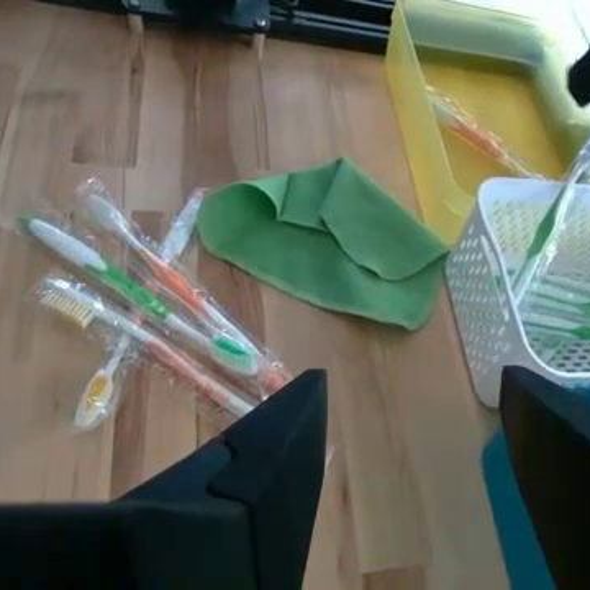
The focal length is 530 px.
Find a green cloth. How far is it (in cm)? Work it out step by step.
Pixel: (308, 228)
Opposite edges: (232, 183), (438, 286)
Size in pixels = sqrt((438 - 232)**2 + (286 - 183)**2) = 230 px
True size ~ 17.2 cm
Distance = focal length * true size / size in pixels = 530 * 17.2 / 230 = 39.6 cm
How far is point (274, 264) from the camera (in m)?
0.38
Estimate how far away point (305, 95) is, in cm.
48.2
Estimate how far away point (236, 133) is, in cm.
43.5
